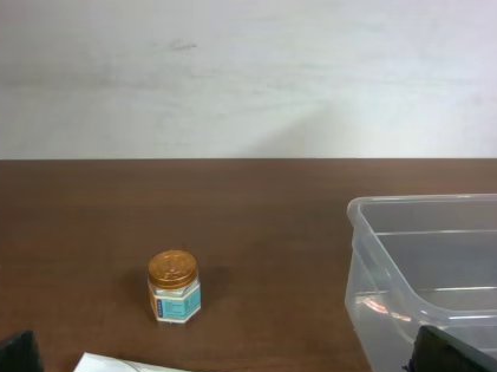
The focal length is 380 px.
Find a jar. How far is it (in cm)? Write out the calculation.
Location: (172, 266)
Opposite edges: (174, 250), (174, 322)
Size in pixels = 322 − 250 = 72 px
Actual size ≈ 6.0 cm
Depth = focal length × actual size ÷ size in pixels = 380 × 6.0 ÷ 72 = 31.7 cm
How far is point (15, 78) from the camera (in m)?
0.56
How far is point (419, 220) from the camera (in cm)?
32.8
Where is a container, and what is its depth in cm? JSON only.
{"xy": [477, 265], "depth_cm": 35.1}
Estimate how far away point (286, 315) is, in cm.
33.3
